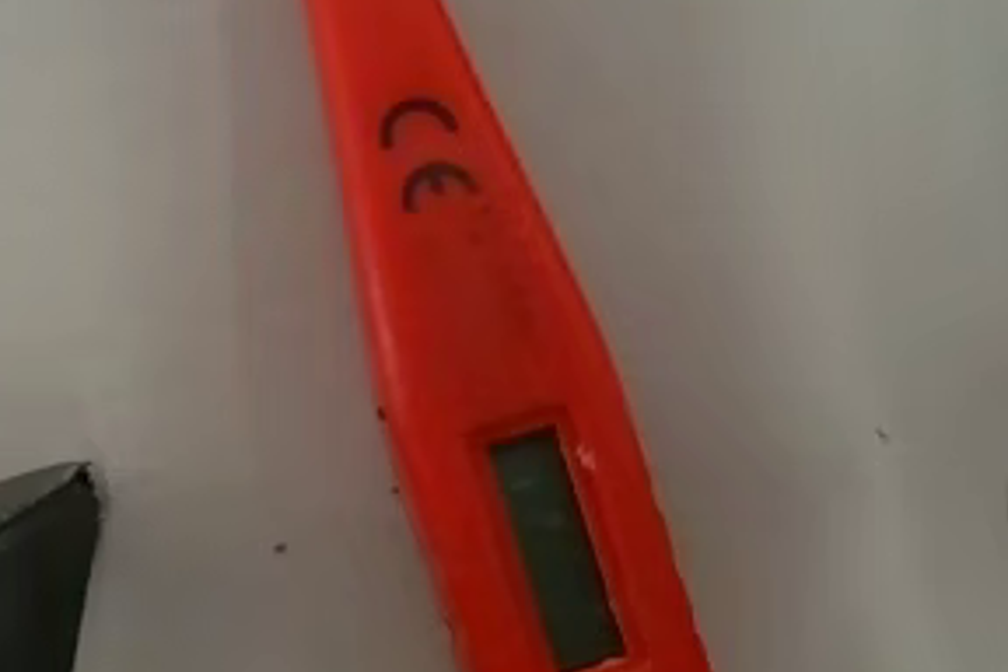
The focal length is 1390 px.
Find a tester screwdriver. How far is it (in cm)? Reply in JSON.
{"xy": [530, 470], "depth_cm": 9.6}
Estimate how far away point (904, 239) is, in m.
0.110
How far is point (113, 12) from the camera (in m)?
0.100
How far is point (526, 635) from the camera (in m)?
0.095
